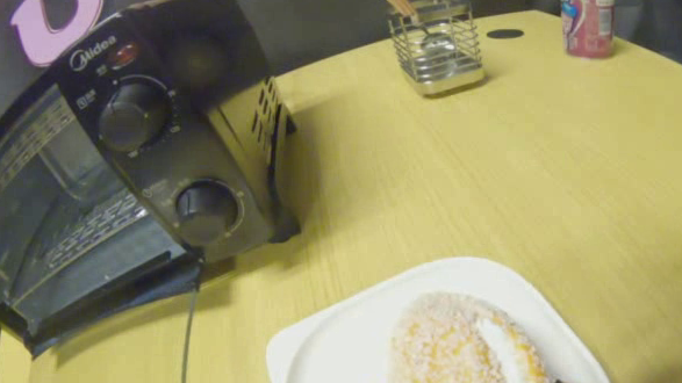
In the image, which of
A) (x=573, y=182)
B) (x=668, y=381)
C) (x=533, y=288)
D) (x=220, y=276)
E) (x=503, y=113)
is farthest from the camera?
(x=503, y=113)

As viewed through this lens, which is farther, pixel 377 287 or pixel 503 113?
pixel 503 113

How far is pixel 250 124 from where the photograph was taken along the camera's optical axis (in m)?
0.257

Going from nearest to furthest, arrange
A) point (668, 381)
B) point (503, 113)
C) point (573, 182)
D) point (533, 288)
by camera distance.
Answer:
point (668, 381) → point (533, 288) → point (573, 182) → point (503, 113)

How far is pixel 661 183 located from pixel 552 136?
10.0 centimetres

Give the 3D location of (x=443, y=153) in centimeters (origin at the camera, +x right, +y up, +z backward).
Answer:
(7.8, 3.5, -29.0)

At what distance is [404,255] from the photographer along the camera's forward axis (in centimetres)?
21.3

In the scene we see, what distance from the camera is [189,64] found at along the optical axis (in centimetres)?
18.7

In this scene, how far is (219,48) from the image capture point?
0.234m

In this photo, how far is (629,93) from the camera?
0.282 metres

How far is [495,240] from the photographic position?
195 millimetres

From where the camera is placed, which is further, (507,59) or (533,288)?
(507,59)

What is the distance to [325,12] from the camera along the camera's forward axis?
0.596m

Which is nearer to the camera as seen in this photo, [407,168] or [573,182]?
[573,182]

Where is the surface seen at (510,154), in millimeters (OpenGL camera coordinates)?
(121, 34, -258)

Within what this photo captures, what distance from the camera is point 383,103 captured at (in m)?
0.408

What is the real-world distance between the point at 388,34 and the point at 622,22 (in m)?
0.532

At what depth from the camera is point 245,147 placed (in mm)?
231

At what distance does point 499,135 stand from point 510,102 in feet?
0.225

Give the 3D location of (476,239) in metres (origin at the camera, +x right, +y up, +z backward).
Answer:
(0.076, -0.031, -0.201)

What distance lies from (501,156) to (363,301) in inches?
6.29

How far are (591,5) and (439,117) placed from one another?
24.1 centimetres

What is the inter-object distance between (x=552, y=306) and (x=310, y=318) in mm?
124
